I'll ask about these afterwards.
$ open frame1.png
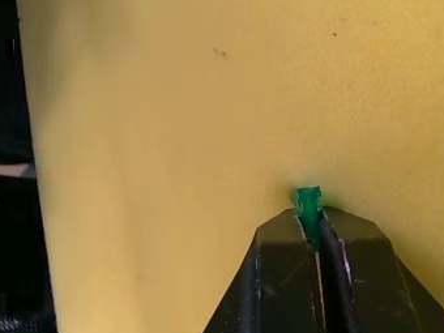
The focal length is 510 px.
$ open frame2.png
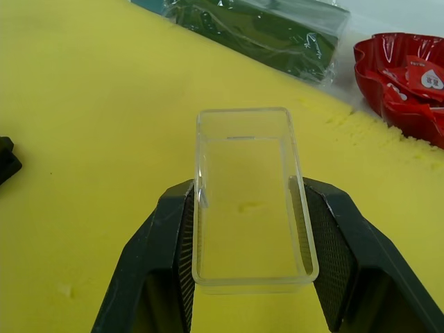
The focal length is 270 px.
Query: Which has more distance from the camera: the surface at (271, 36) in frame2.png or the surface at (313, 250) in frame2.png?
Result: surface at (271, 36) in frame2.png
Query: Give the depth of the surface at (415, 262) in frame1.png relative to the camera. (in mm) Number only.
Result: 80
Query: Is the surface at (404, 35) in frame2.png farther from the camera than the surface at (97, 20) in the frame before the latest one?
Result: Yes.
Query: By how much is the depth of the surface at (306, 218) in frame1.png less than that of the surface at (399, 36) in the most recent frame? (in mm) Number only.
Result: 273
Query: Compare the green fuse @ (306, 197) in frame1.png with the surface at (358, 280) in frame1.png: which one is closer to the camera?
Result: surface at (358, 280) in frame1.png
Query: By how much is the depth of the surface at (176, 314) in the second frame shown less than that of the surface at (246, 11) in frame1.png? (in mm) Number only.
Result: 50
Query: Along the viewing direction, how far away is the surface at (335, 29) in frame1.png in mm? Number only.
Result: 93
